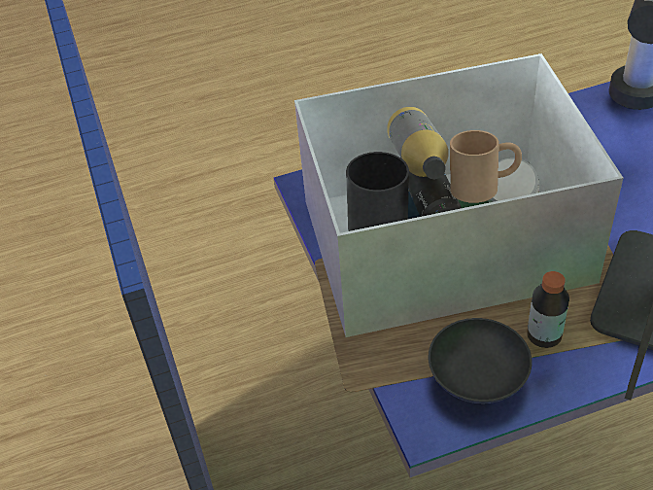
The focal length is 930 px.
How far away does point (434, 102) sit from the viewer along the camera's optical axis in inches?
58.71

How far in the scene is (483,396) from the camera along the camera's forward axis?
4.255 feet

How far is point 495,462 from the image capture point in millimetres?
2001

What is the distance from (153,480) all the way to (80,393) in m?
0.31

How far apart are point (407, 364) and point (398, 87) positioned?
0.43 meters

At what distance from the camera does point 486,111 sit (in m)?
1.53

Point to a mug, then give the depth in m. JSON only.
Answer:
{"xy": [376, 201], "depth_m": 1.318}

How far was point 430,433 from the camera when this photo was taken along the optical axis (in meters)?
1.27

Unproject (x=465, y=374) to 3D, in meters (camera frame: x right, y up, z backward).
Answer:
(0.199, -0.185, -1.326)

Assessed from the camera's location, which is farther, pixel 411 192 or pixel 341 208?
pixel 341 208

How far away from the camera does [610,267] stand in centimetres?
143.6

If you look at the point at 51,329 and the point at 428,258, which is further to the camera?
the point at 51,329

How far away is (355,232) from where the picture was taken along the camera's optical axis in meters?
1.23

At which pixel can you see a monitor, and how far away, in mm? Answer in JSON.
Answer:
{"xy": [646, 257], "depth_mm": 1447}

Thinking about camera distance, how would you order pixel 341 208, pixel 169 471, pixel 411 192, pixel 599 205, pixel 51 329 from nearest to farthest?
pixel 599 205
pixel 411 192
pixel 341 208
pixel 169 471
pixel 51 329

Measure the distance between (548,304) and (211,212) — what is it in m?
1.45

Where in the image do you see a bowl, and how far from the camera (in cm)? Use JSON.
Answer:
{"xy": [480, 360], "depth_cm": 134.1}

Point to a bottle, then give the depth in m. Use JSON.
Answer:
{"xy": [418, 142], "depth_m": 1.345}

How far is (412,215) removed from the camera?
4.961ft

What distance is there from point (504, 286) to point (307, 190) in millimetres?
358

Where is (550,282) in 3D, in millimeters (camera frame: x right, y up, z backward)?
(308, -51, -1278)
